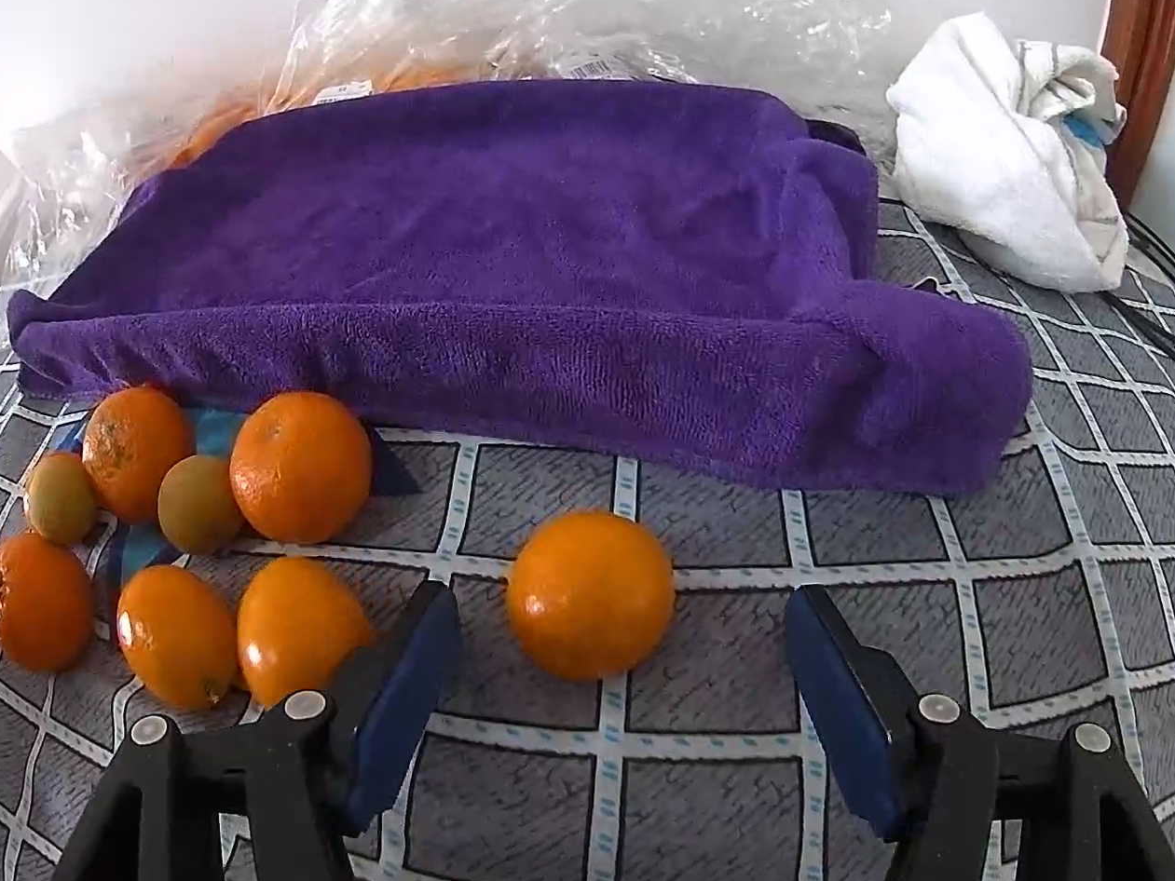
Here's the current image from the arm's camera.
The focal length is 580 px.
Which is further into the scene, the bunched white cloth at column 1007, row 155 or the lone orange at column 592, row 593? That's the bunched white cloth.
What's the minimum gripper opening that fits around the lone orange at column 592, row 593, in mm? Close to 34 millimetres.
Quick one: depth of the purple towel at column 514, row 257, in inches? It's 8.1 inches away.
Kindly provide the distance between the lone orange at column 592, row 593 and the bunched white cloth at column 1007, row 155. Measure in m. Estimated: 0.240 metres.
